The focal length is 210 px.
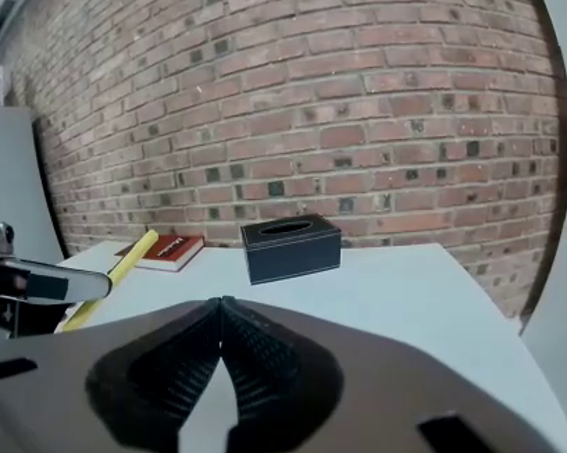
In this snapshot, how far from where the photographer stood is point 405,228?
55.1 cm

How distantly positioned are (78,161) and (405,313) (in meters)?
1.148

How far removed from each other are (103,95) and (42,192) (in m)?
0.638

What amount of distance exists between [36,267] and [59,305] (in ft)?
0.204

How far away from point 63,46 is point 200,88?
81.8 centimetres

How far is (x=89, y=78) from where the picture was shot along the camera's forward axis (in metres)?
0.441

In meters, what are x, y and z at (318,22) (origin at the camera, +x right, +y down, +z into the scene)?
(0.118, -0.474, 0.377)

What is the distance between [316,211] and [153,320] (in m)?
0.509

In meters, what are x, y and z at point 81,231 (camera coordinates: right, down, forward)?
(-0.952, 0.064, 0.719)

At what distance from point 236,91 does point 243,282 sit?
0.471 m

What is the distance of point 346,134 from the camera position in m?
0.480

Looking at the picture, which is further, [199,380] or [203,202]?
[203,202]

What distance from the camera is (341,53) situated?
1.331 feet

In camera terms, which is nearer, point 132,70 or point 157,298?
point 157,298

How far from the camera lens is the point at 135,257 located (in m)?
0.181

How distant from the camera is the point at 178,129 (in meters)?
0.506

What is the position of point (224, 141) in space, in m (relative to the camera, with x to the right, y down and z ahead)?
(-0.151, -0.227, 0.511)

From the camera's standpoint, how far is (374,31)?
0.375 metres

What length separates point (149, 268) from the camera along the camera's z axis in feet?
1.661

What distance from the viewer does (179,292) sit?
423 millimetres

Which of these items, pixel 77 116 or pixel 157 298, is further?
pixel 77 116
